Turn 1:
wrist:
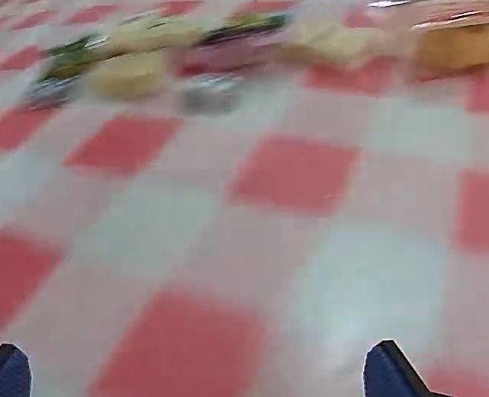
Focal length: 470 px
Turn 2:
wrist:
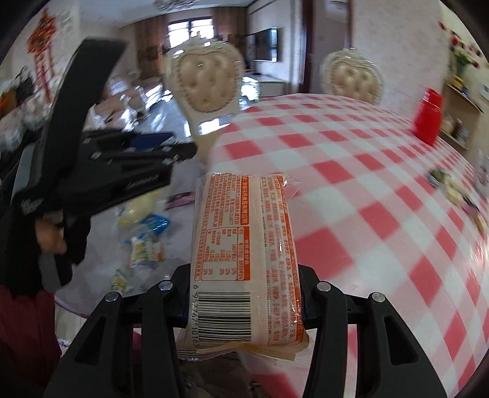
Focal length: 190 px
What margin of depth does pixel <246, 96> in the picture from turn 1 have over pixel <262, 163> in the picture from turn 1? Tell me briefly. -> 55 millimeters, approximately.
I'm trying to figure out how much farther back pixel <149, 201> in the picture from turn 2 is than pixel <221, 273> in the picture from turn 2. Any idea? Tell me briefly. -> I'd say 287 millimeters.
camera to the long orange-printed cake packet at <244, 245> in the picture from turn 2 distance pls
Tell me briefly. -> Looks like 87 millimeters.
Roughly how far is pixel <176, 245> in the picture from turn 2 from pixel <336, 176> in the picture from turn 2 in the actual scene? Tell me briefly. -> Roughly 308 millimeters.
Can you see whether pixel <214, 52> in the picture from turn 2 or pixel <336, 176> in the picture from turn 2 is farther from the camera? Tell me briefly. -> The more distant is pixel <214, 52> in the picture from turn 2.
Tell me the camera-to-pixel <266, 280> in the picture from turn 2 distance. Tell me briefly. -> Depth: 77 millimeters.
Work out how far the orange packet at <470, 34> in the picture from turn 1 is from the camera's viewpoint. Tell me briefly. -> 275 millimeters, roughly.
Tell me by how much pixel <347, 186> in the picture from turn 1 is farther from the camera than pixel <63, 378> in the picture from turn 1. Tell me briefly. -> It's 62 millimeters deeper.
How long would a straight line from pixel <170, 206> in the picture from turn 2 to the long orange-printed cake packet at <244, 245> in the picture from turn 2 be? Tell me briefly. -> The distance is about 349 millimeters.
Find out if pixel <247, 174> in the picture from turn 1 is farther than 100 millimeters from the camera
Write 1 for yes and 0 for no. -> 1
